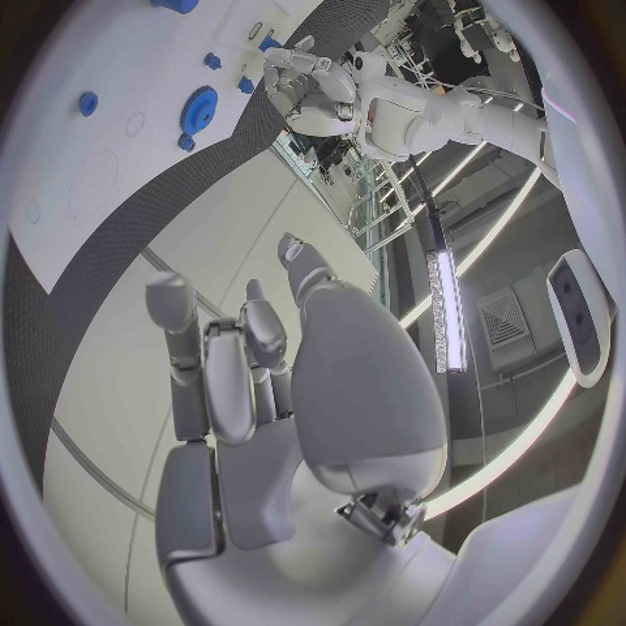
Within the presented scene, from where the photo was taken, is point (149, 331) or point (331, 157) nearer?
point (149, 331)

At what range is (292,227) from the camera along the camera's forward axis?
1.227 meters

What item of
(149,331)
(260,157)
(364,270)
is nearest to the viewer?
(149,331)

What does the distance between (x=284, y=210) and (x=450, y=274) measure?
1.085 metres

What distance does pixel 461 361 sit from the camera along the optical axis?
42.3 cm

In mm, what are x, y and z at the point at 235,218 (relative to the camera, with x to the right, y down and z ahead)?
(-474, -499, 1045)

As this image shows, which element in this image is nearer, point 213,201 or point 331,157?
point 213,201

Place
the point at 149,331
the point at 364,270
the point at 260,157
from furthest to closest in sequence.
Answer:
the point at 364,270 > the point at 260,157 > the point at 149,331

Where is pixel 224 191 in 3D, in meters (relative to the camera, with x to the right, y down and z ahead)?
(-0.525, -0.623, 0.954)

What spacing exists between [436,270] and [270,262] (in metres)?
1.027

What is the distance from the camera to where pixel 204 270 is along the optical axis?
0.990 meters

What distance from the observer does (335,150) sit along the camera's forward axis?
1.570 metres

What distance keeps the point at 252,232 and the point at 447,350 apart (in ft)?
3.963

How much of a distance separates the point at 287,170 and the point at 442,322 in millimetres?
1247

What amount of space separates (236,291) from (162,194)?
3.361 ft

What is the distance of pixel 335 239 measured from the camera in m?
1.321

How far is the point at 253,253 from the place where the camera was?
1194mm

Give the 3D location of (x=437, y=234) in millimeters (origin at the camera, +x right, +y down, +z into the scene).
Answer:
(500, -243, 545)

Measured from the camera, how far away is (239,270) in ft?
3.848

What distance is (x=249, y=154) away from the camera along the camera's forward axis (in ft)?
1.558

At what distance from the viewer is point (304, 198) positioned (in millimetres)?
1212

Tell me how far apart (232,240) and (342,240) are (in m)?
0.816
